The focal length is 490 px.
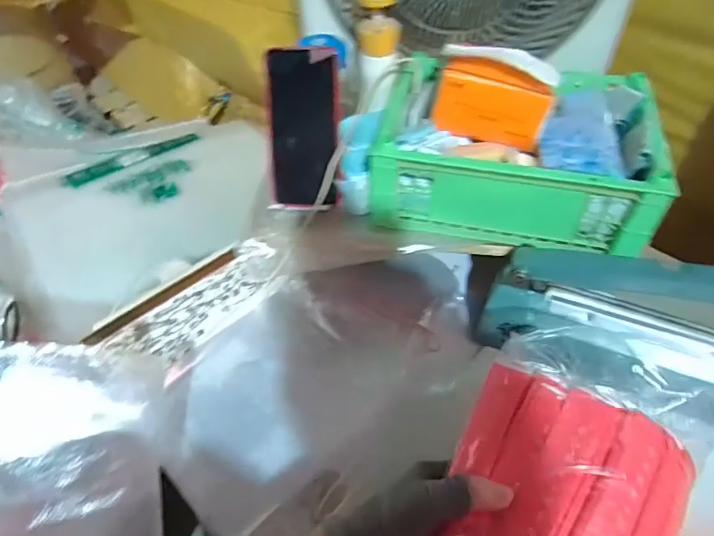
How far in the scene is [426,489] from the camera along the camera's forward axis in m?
0.319

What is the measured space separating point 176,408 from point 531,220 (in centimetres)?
42.9

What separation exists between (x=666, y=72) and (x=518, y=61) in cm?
50.1

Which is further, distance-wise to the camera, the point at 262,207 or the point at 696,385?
the point at 262,207

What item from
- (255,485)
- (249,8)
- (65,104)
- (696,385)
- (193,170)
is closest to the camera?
(696,385)

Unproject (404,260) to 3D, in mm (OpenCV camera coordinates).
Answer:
(62, -10, 631)

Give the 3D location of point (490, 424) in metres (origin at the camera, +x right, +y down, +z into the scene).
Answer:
(0.096, 0.113, 0.351)

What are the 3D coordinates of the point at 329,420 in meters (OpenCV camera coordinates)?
(-0.028, 0.159, 0.506)

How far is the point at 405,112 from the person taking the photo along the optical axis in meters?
0.549

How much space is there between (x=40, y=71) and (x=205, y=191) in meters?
0.891

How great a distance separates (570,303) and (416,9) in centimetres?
38.4

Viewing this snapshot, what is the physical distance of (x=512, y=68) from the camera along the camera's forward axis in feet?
1.609

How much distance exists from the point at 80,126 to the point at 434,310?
1.252 meters

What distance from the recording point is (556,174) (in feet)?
1.532

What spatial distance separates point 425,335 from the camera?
547 mm

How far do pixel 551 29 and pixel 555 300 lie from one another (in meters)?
0.323

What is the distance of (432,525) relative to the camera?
31.1 cm

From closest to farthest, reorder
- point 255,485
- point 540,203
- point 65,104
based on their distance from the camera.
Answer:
1. point 255,485
2. point 540,203
3. point 65,104

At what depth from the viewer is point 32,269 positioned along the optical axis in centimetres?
79.1

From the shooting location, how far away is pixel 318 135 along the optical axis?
1.661 ft

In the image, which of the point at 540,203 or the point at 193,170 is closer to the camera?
the point at 540,203

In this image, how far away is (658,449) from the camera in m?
0.325

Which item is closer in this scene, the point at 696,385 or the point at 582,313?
the point at 696,385
